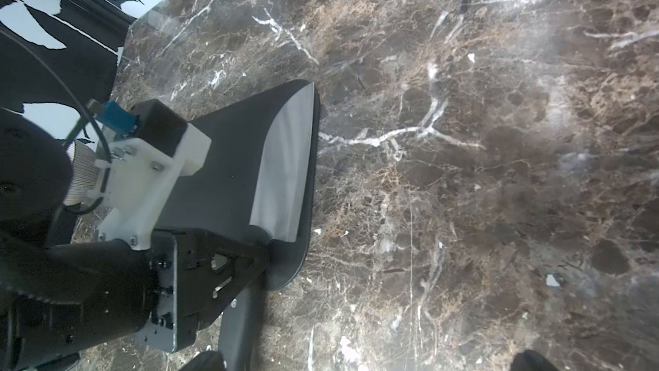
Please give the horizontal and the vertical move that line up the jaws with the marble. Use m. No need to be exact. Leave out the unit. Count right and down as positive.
+0.12, -0.07
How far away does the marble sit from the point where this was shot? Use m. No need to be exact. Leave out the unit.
0.19
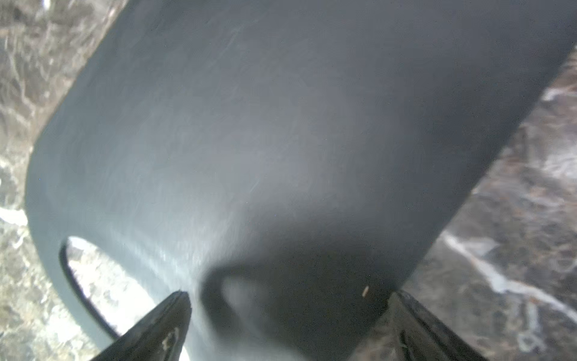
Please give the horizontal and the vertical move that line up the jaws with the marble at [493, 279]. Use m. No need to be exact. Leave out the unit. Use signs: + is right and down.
+0.09, -0.01
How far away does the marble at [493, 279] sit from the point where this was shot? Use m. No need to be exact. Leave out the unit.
0.09
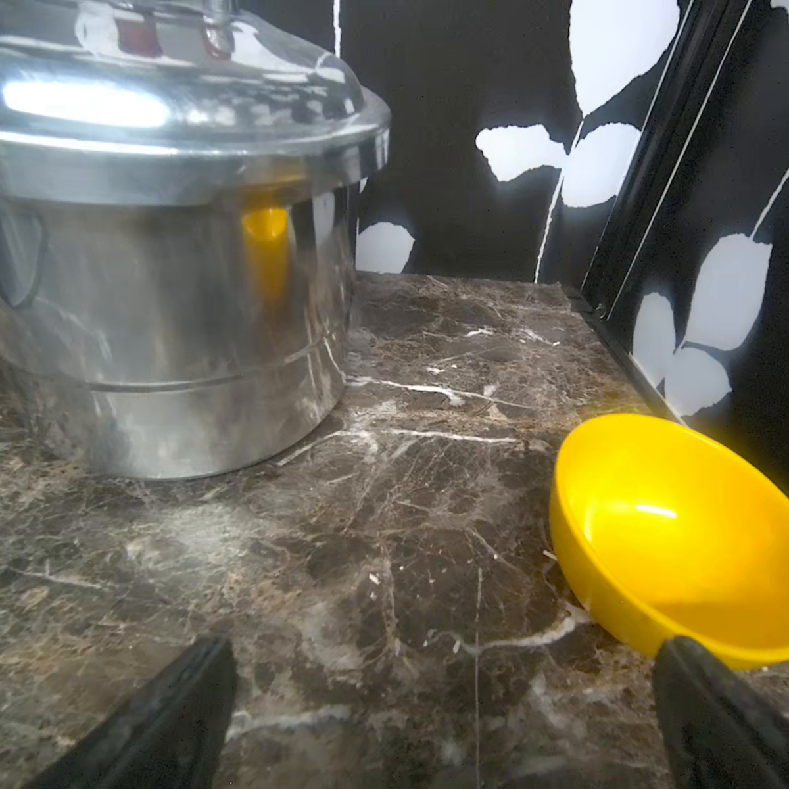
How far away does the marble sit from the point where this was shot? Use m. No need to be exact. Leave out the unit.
0.18
